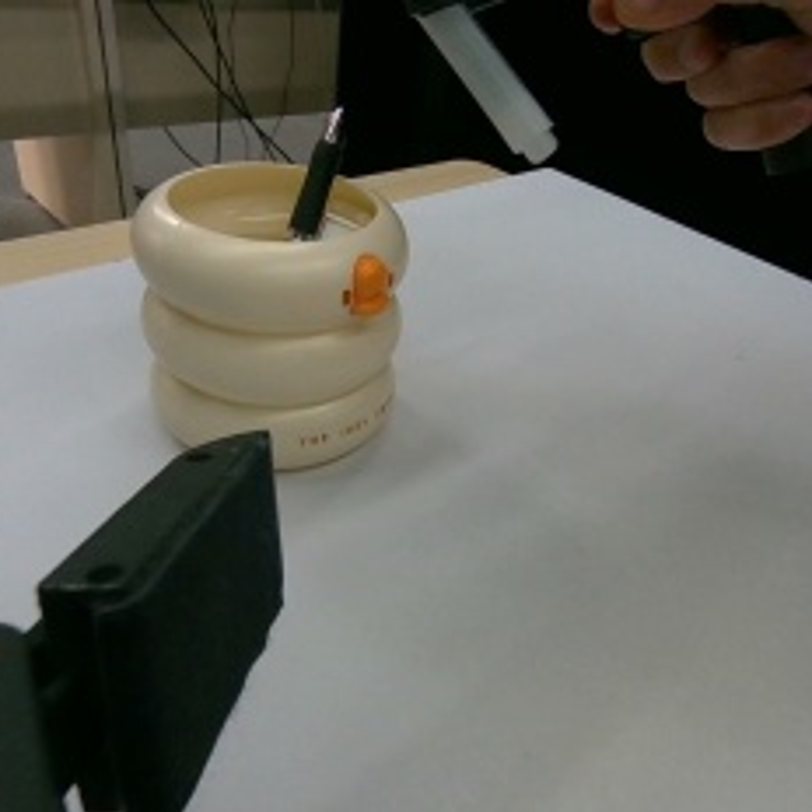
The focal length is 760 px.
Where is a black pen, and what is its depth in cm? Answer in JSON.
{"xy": [309, 201], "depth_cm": 29.9}
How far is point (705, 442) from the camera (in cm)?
37.8
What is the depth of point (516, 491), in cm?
32.6
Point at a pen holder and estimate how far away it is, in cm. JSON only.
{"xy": [267, 306], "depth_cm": 26.2}
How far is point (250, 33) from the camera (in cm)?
164.5
